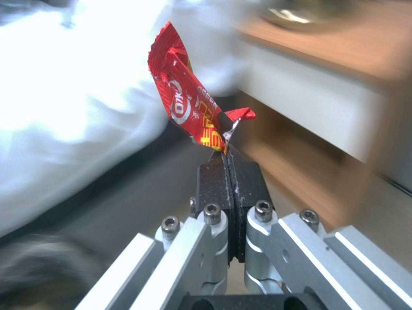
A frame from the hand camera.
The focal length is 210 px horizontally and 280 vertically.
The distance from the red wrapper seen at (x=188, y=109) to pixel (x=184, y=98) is 0.006 meters.
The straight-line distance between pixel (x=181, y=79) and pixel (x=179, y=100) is 0.009 meters.
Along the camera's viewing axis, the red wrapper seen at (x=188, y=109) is 0.128 meters out.
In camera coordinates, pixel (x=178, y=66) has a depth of 0.121 meters.
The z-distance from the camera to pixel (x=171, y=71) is 0.121 meters.
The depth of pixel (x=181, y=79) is 0.123 meters.
